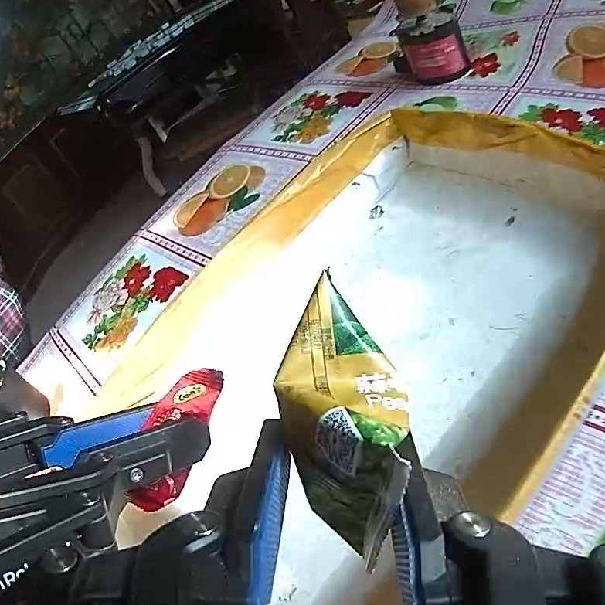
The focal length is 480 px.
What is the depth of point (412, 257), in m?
0.255
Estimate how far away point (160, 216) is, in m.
0.407
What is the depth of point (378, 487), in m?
0.096
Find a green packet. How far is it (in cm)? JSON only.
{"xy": [342, 402], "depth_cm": 10.5}
